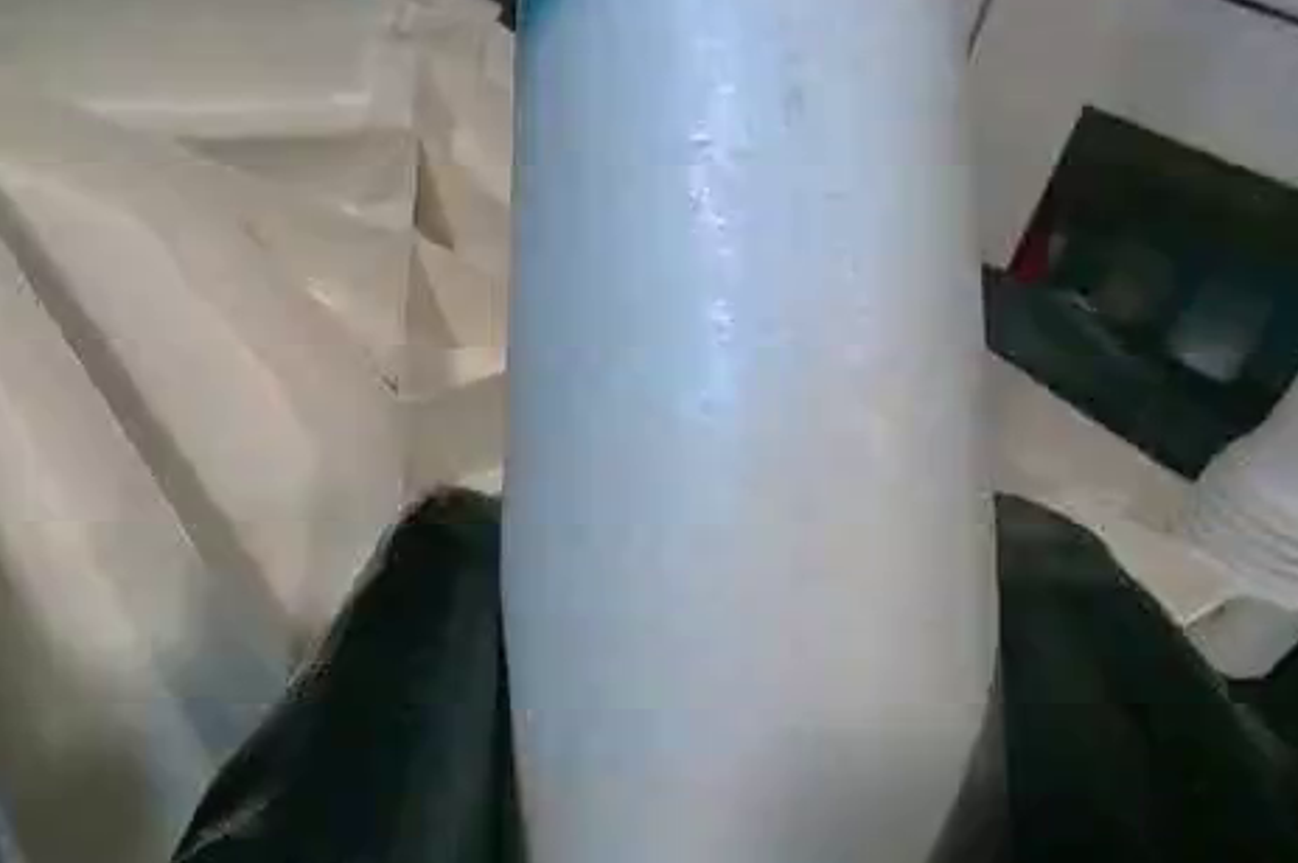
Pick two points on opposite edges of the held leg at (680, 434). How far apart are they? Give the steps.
Actual span ≈ 3.7 cm
Edges: (511, 434), (979, 434)
Span in pixels = 979 - 511 = 468 px
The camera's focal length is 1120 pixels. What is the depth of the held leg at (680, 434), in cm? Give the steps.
Depth = focal length * actual span / span in pixels = 1120 * 3.7 / 468 = 8.9 cm
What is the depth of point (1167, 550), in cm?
39.0
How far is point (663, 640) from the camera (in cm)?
8.0
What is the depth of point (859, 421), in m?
0.083
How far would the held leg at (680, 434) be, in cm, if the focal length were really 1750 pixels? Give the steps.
Depth = focal length * actual span / span in pixels = 1750 * 3.7 / 468 = 13.8 cm
